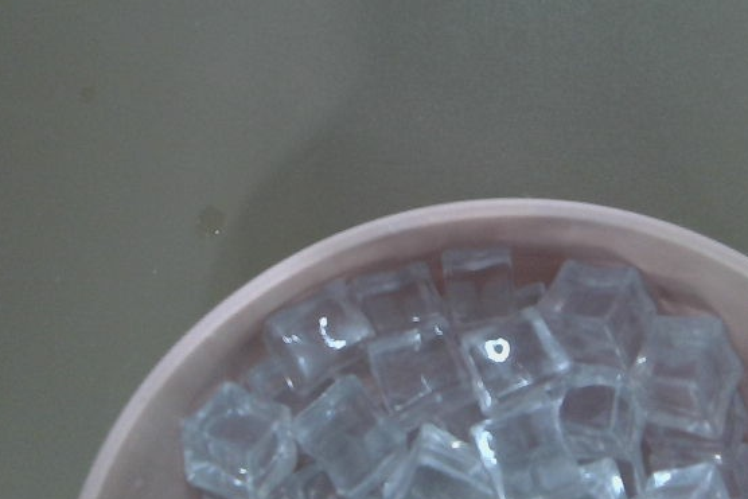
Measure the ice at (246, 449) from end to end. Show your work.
Real size ≈ 3.2 cm
Edge pixels: (185, 420), (291, 471)
Size in pixels = √((291 - 185)² + (471 - 420)²) = 118 px
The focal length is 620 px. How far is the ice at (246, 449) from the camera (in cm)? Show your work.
Distance from the camera = focal length · real size / size in pixels = 620 · 3.2 / 118 = 16.8 cm
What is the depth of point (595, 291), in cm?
17.0
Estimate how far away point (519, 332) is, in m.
0.17
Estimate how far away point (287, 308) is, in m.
0.17
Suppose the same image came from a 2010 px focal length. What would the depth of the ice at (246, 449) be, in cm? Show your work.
Distance from the camera = focal length · real size / size in pixels = 2010 · 3.2 / 118 = 54.5 cm
